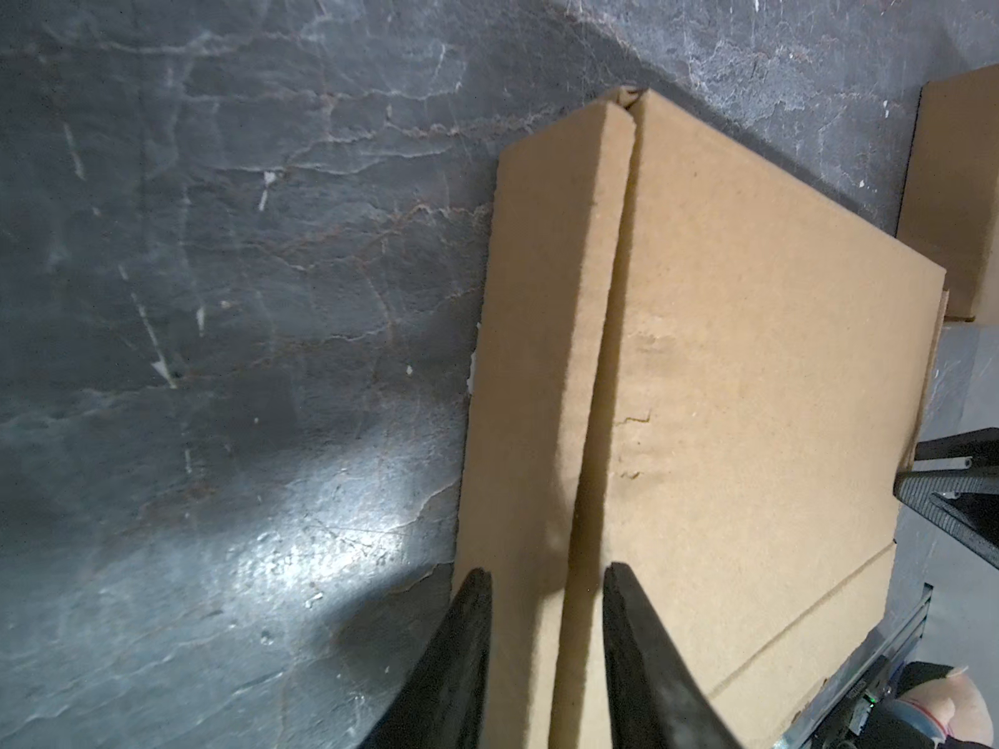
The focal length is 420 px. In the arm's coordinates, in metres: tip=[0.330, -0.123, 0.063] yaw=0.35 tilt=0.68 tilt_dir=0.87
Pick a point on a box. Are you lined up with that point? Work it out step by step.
Box: pixel (984, 170)
Where the gripper would land if it went straight down: (533, 585)
Offset right in the image ≈ 0.369 m
Offset up in the image ≈ 0.139 m
Image right, in the arm's axes = (cos(yaw), sin(yaw)) = (cos(0.35), sin(0.35)) = (0.939, 0.343)
Image up, in the arm's axes = (-sin(yaw), cos(yaw)) = (-0.343, 0.939)
Move = offset right · image right + offset up · image up = 0.369 · (0.939, 0.343) + 0.139 · (-0.343, 0.939) = (0.299, 0.257) m
Goal = tip + move = (0.330, -0.123) + (0.299, 0.257) = (0.629, 0.134) m
Length of the move = √(0.299² + 0.257²) = 0.394 m
Lined up (within 0.02 m)? 0.394 ≥ 0.02, so no
